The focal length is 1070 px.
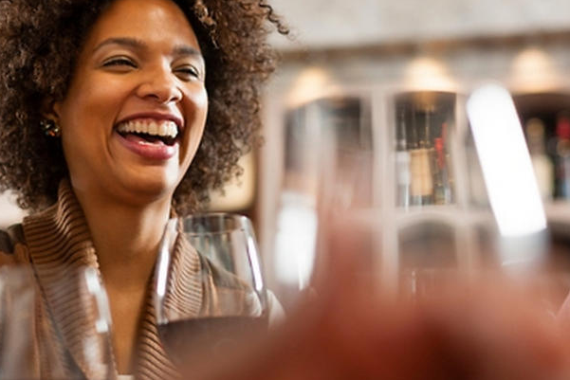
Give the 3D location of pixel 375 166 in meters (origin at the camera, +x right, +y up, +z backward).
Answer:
(0.03, 0.01, -0.36)

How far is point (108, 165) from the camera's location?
5.03ft

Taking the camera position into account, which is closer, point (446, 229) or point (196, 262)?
point (446, 229)

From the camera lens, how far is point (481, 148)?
428 millimetres

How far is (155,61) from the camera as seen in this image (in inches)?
62.7

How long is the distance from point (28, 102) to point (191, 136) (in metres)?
0.29

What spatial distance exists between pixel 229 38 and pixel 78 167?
331 mm

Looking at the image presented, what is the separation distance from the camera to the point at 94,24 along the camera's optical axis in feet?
5.37

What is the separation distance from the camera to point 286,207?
0.41m

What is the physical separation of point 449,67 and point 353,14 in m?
0.38

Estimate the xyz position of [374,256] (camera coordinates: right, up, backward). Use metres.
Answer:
(0.03, -0.02, -0.33)

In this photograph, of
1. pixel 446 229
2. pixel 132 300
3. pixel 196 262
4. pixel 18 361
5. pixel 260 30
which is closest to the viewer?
pixel 446 229

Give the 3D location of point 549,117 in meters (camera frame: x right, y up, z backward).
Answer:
(0.92, 0.25, -3.79)

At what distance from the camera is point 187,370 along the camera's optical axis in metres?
0.33

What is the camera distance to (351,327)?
30 centimetres

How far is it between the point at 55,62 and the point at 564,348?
4.56 ft

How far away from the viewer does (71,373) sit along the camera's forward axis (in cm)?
56

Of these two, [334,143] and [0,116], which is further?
[0,116]

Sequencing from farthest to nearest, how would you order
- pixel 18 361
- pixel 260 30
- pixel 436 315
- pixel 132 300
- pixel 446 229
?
pixel 260 30, pixel 132 300, pixel 18 361, pixel 446 229, pixel 436 315

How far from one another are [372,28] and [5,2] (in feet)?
6.90

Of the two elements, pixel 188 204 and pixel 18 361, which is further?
pixel 188 204

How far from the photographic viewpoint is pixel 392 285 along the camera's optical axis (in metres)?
0.31

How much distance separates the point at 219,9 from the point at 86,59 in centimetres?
24
